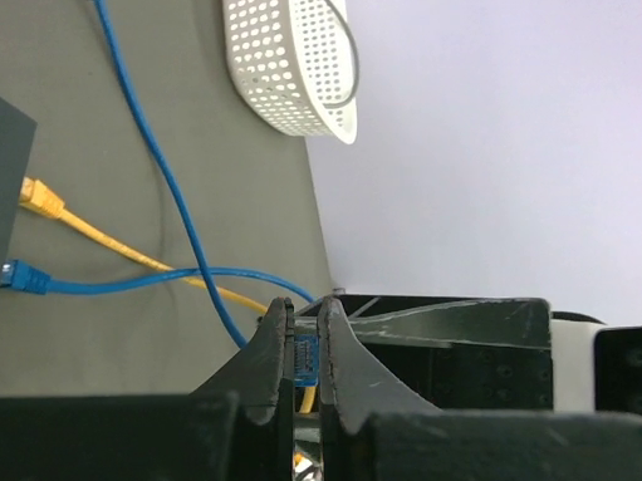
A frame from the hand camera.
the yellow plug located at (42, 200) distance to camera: 244 mm.
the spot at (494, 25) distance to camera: 664 mm.
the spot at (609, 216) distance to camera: 665 mm.
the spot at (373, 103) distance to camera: 729 mm.
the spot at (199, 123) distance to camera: 435 mm.
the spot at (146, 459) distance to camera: 31 mm.
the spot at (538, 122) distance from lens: 670 mm.
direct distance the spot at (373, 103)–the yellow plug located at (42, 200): 562 mm.
